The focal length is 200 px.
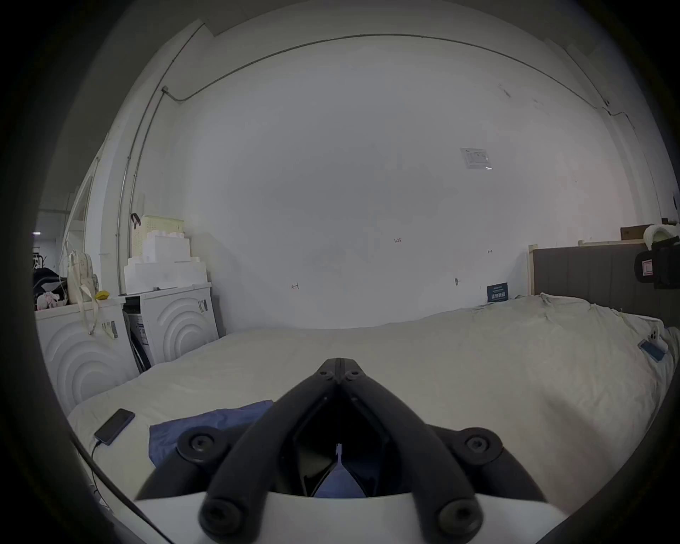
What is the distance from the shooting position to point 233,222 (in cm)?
126.3

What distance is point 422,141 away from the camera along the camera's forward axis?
1063 mm

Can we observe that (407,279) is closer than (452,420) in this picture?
No

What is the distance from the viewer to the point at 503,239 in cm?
102.6

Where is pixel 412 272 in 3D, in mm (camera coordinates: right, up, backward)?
(419, -1, -1121)

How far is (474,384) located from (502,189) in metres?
1.30

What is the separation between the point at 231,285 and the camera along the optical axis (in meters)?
1.29

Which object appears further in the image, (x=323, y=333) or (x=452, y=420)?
(x=323, y=333)

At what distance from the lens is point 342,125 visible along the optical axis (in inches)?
44.26

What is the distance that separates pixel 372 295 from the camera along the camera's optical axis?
45.49 inches

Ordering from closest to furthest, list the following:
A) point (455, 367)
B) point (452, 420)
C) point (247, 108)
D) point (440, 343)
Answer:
1. point (452, 420)
2. point (455, 367)
3. point (440, 343)
4. point (247, 108)

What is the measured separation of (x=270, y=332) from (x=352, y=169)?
1.11 metres

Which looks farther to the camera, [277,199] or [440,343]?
[277,199]

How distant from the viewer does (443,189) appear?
3.507 ft

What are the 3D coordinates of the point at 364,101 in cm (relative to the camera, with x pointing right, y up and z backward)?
(17.4, 122.7, -109.0)

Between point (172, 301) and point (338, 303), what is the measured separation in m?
0.97

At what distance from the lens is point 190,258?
3.551ft

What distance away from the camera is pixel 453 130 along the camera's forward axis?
102.4cm

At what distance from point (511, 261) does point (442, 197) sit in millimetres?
646

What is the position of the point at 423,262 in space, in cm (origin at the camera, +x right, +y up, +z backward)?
(48.5, 5.9, -111.0)

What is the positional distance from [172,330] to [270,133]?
57.04 inches

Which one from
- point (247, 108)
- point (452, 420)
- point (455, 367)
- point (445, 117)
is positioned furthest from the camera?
point (247, 108)

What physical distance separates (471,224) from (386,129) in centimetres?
82.0
